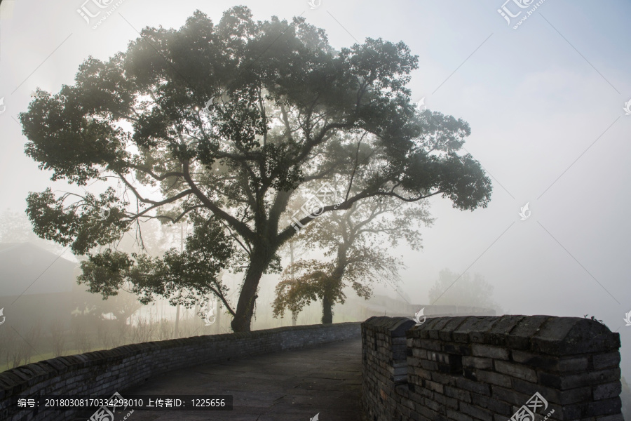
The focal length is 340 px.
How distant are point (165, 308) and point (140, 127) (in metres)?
39.7

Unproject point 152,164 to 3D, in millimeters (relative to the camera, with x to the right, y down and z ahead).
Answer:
(-6517, -1836, 13609)

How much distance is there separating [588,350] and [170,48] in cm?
1269

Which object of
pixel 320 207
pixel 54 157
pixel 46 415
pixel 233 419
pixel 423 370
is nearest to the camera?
pixel 423 370

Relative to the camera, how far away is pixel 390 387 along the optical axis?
12.4ft

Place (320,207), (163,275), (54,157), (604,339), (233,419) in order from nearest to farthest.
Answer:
(604,339) < (233,419) < (54,157) < (163,275) < (320,207)

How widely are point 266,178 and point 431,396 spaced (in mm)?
10152

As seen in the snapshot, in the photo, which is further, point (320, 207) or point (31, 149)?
point (320, 207)

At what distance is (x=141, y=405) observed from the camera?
575 cm

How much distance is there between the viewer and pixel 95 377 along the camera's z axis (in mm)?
5449

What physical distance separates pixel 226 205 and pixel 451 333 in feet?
47.2

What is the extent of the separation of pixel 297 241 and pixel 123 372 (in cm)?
1833

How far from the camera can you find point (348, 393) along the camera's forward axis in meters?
6.49

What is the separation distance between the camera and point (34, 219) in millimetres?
11609

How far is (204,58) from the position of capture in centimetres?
1131

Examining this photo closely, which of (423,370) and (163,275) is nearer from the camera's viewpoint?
(423,370)

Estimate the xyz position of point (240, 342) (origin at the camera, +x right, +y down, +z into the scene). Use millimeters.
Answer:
(-2560, 4465, 11562)

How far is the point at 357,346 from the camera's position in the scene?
15.5 meters

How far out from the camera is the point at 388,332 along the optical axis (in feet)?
13.2

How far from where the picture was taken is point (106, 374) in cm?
584

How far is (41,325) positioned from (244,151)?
2510 centimetres

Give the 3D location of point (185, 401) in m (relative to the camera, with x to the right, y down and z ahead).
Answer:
(-2.28, 3.35, 5.97)

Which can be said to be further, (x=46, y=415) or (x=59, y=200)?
(x=59, y=200)
